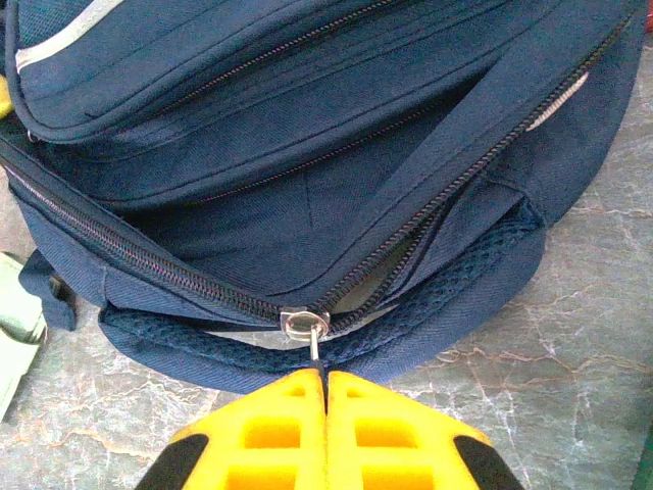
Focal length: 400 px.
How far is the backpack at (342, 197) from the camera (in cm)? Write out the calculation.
True span ≈ 21.6 cm
Edge pixels: (13, 197), (579, 197)
Span in the image = 579 - 13 = 566 px
Distance from the camera = focal length * true span / span in the image = 400 * 21.6 / 566 = 15.3 cm
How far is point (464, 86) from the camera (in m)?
0.13
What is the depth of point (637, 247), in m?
0.14
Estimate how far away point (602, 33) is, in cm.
11.2
